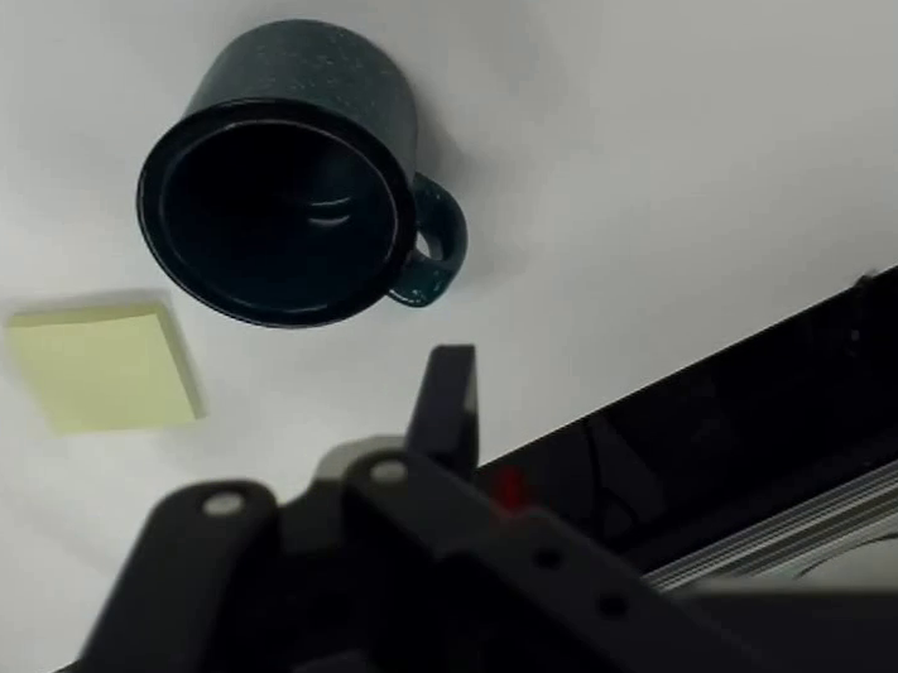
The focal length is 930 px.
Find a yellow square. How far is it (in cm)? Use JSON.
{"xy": [97, 354], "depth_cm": 47.1}
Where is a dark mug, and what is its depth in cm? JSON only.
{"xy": [288, 202], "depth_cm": 41.1}
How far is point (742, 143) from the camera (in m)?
0.441
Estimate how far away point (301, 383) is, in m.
0.498
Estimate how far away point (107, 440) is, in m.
0.507
